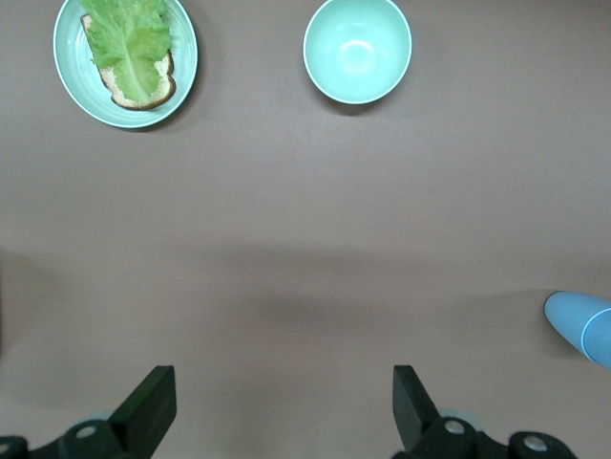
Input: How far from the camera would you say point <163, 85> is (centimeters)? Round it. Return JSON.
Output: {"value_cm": 51}
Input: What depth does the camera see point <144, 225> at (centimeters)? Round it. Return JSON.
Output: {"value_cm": 56}
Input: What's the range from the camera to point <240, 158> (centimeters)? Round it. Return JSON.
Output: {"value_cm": 54}
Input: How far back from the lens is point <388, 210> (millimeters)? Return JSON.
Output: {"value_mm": 542}
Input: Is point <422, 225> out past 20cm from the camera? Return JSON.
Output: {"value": true}
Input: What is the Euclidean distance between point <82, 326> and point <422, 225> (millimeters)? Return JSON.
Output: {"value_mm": 560}
